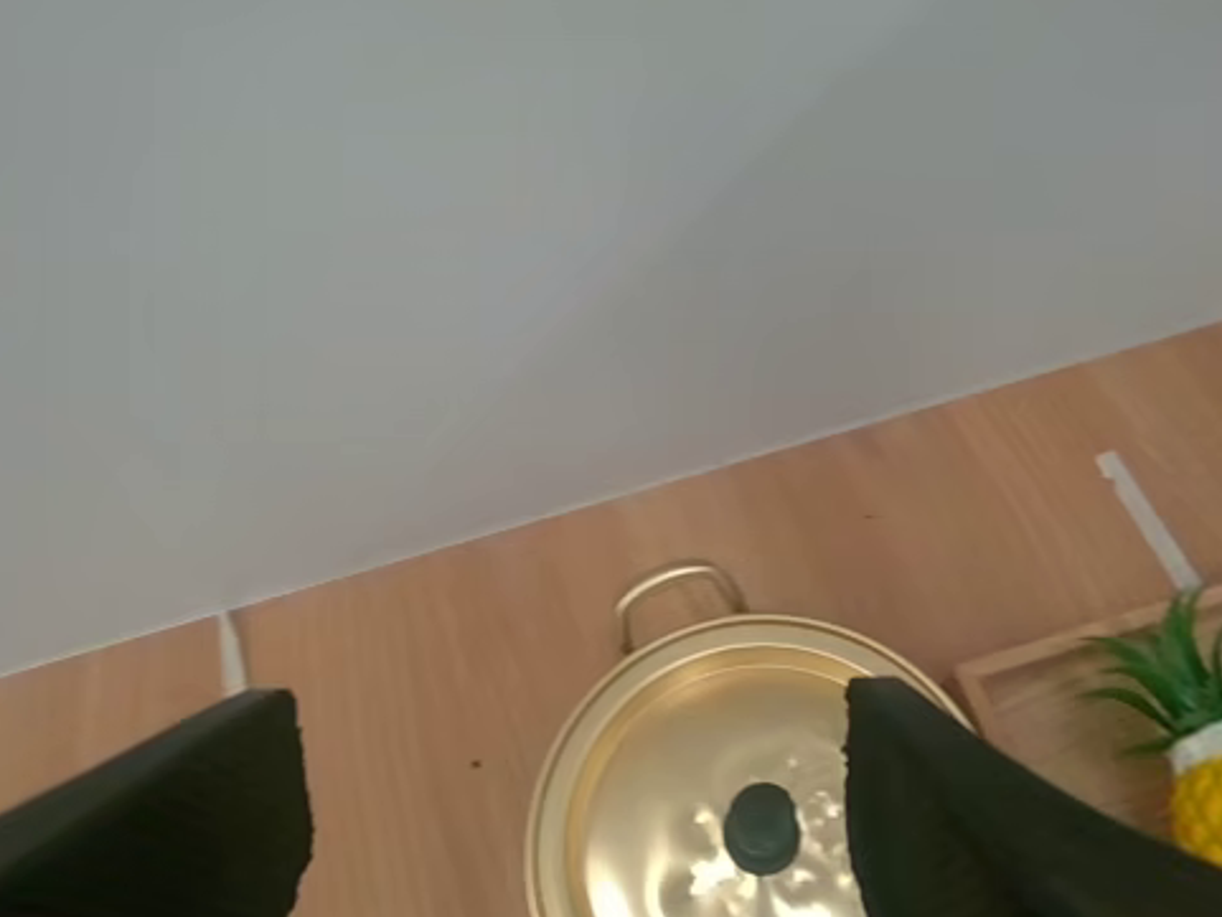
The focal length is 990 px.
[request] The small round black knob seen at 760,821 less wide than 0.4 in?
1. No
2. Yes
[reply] 1
